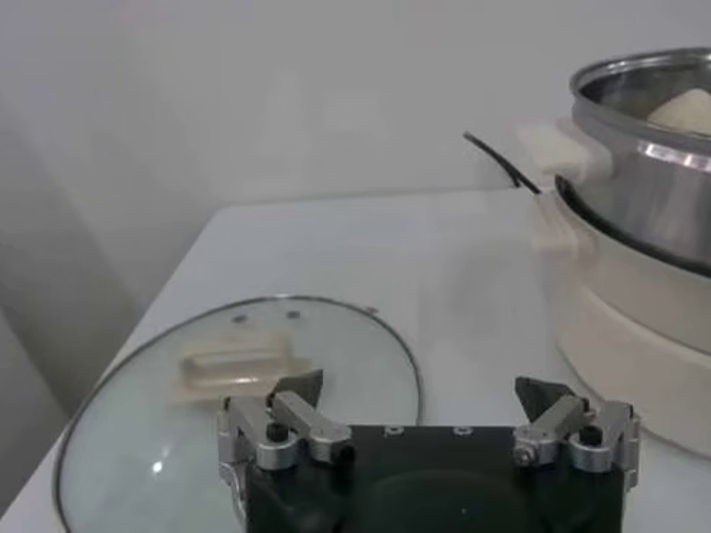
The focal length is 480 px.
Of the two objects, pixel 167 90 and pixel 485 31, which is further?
pixel 167 90

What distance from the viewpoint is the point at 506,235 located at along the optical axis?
1.943ft

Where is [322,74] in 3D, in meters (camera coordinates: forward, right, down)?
(0.642, -0.043, -0.256)

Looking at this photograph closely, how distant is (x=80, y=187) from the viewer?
767mm

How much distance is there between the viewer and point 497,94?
0.633 meters

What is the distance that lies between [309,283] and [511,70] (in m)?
0.385

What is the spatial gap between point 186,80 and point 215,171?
0.131m

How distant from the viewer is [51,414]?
83.7 centimetres

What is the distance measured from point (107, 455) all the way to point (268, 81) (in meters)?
0.487

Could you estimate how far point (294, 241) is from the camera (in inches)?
25.25

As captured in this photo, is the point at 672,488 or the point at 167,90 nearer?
the point at 672,488

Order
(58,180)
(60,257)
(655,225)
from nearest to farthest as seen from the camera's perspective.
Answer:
1. (655,225)
2. (58,180)
3. (60,257)

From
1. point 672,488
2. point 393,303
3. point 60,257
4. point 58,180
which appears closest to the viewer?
point 672,488

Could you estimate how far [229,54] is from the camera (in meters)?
0.641

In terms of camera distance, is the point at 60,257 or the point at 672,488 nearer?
the point at 672,488

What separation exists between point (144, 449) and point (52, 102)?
554 mm

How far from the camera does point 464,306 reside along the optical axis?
0.488 meters

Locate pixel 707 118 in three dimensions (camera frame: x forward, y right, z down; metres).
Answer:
(0.354, 0.280, -0.118)

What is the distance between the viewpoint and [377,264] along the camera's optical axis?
0.573m

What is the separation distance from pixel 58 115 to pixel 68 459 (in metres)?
0.526

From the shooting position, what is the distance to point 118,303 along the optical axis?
0.887 meters

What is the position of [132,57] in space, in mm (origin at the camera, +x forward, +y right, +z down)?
(655, -294, -277)

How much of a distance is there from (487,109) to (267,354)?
0.458 meters
